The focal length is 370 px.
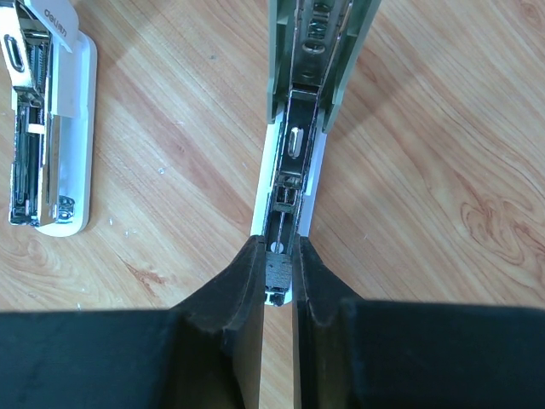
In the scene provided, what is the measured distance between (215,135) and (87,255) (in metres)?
0.10

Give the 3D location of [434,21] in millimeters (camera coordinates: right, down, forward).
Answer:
(81, -91, 179)

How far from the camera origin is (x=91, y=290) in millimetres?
206

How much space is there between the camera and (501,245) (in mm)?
193

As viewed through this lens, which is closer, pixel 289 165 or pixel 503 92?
pixel 289 165

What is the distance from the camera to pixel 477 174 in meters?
0.19

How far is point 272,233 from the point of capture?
0.542 ft

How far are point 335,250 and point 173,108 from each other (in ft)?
0.37

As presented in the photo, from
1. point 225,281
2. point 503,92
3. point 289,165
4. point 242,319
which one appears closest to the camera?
point 242,319

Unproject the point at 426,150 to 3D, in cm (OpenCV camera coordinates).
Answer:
(8.0, -2.8, 18.8)

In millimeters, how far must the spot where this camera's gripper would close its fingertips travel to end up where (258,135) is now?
68

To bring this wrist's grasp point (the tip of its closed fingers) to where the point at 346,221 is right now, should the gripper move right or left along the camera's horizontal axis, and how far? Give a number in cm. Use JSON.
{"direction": "right", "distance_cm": 4.4}

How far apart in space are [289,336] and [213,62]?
0.15 metres

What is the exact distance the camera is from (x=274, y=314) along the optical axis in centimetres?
20.3

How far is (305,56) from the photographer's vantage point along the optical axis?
4.79 inches

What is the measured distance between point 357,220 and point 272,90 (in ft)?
0.29

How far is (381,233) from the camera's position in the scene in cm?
19.5

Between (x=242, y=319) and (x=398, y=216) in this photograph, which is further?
(x=398, y=216)

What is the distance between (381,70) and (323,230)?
8.7cm

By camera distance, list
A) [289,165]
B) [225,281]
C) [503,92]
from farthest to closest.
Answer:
[503,92], [289,165], [225,281]

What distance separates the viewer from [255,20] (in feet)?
0.60

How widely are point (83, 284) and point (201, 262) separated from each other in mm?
69

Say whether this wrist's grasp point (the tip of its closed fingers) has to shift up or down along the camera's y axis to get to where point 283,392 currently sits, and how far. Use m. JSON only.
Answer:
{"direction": "down", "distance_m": 0.091}

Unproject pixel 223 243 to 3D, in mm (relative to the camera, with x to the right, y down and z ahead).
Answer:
(-27, 21, 199)

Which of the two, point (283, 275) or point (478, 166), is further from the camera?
point (478, 166)

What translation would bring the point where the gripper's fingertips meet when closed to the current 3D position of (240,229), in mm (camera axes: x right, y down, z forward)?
(-13, -4, 49)

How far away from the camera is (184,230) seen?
0.654ft
